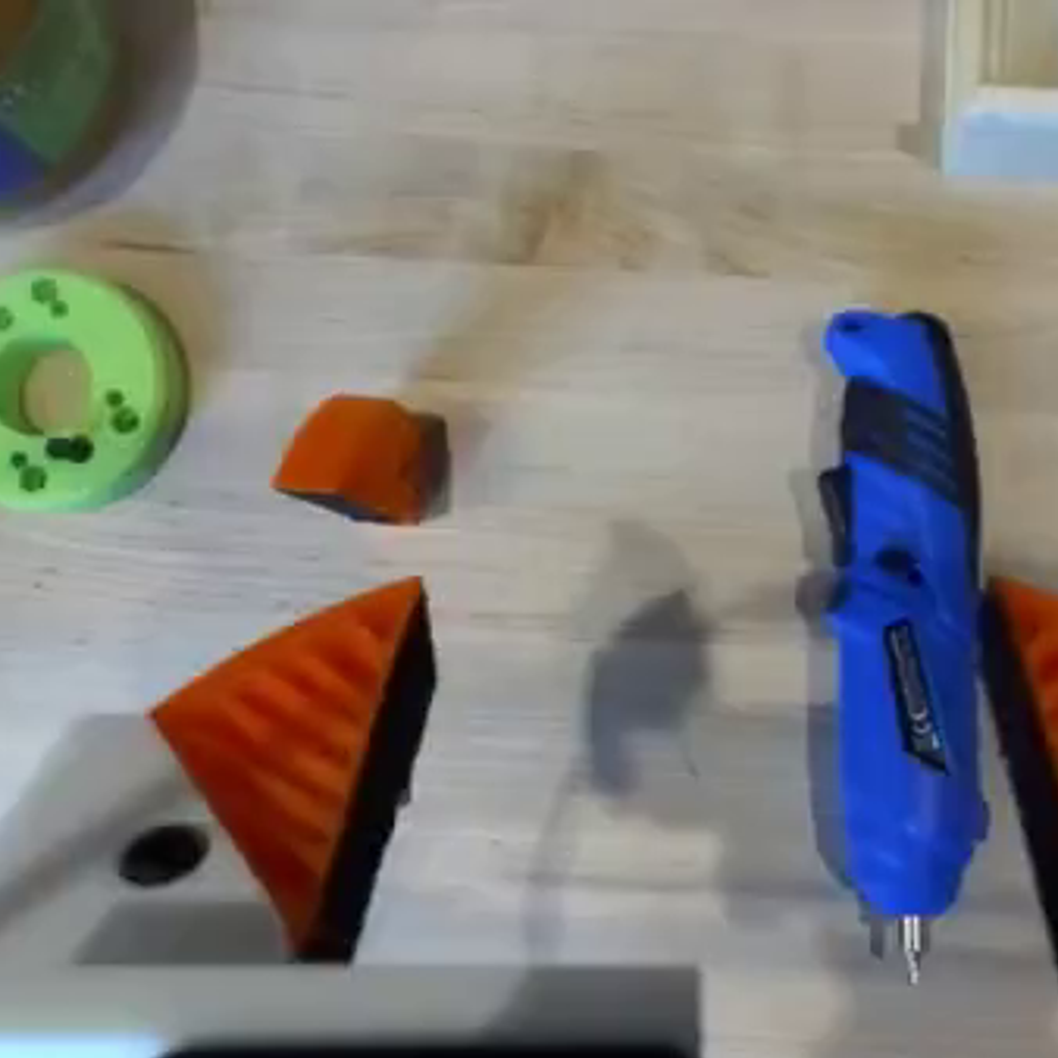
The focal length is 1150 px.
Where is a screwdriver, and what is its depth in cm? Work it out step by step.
Pixel: (896, 611)
Edges: (894, 313), (914, 982)
Span in pixels = sqrt((914 - 894)^2 + (982 - 313)^2) = 669 px
Physical span: about 23.0 cm
Distance = focal length * physical span / span in pixels = 1150 * 23.0 / 669 = 39.5 cm
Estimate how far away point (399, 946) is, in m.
0.409
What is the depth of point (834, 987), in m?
0.404
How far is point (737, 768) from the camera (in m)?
0.411
